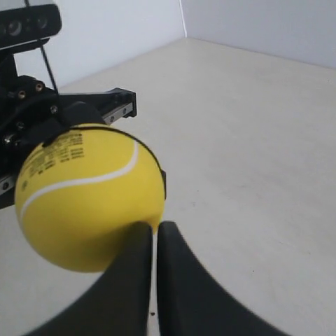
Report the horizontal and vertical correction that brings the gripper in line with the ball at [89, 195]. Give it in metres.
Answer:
Left: 0.022m / up: 0.020m.
